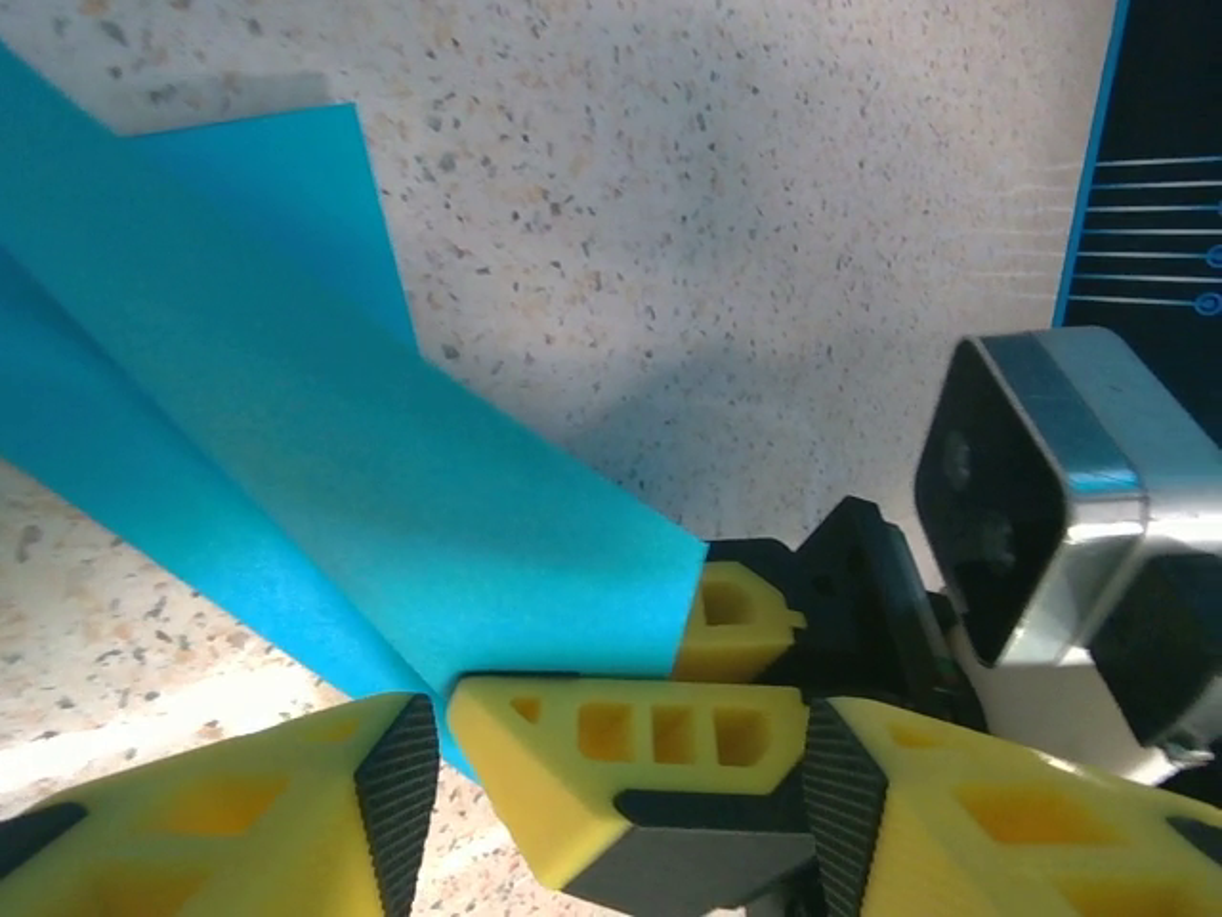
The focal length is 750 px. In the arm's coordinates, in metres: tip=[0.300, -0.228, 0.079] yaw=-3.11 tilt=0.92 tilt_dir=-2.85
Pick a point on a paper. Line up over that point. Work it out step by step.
Paper: at (306, 497)
Going straight down, the gripper lands at: (391, 615)
Offset right in the image ~ -0.010 m
Offset up in the image ~ 0.022 m
Image right, in the arm's axes = (cos(yaw), sin(yaw)) = (cos(-3.11), sin(-3.11)) = (-1.000, -0.032)
Image up, in the arm's axes = (-sin(yaw), cos(yaw)) = (0.032, -1.000)
Move = offset right * image right + offset up * image up = -0.010 * (-1.000, -0.032) + 0.022 * (0.032, -1.000) = (0.011, -0.022) m
Goal = tip + move = (0.300, -0.228) + (0.011, -0.022) = (0.311, -0.250) m
Length of the move = sqrt(0.011**2 + (-0.022)**2) = 0.025 m
Lined up before moving (within 0.02 m)? 0.025 >= 0.02, so no
